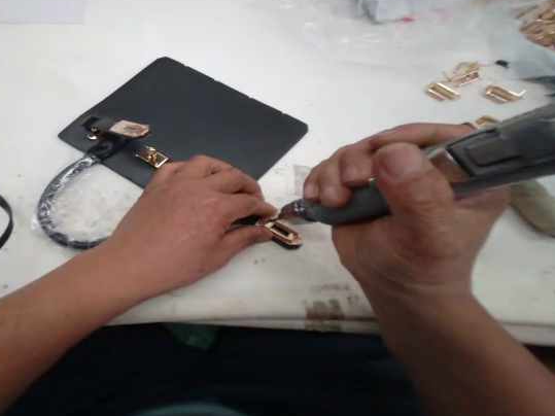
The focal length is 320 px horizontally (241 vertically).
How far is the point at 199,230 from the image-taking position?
20.8 centimetres

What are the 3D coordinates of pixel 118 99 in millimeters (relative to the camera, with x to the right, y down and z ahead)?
(-155, -144, 281)

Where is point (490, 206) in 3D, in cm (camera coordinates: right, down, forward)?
(9.9, -0.5, 20.7)

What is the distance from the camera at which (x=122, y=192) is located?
10.58 inches

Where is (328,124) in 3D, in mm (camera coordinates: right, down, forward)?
(49, -112, 341)

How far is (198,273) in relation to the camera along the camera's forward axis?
8.62 inches

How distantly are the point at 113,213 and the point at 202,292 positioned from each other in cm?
11.0

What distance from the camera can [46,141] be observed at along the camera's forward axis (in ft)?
0.824

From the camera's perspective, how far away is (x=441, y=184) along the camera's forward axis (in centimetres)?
16.3

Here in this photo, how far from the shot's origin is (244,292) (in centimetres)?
28.3

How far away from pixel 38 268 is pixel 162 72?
278 mm

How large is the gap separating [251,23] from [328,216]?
12.25 inches

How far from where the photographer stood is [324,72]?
1.183 ft

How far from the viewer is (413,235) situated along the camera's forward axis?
177mm

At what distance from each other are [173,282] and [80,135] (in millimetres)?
195

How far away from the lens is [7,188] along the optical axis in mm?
237

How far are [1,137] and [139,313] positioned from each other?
0.244m

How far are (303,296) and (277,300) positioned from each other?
21mm
